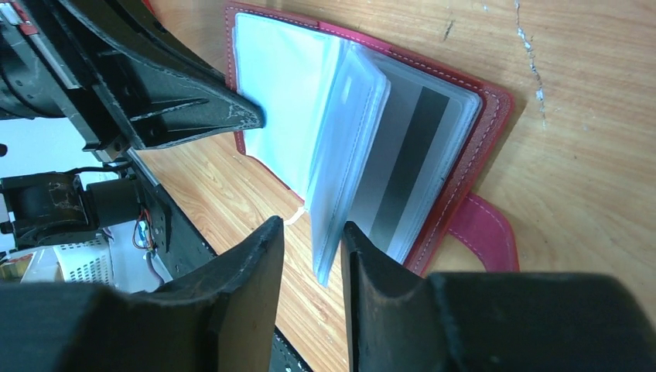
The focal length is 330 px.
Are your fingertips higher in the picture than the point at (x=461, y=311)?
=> yes
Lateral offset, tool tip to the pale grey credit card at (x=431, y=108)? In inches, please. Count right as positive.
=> 1.9
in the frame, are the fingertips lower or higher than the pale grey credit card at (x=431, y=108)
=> lower
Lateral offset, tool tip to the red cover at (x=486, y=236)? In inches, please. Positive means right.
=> 2.8
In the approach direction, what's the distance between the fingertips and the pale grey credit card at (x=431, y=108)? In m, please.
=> 0.026
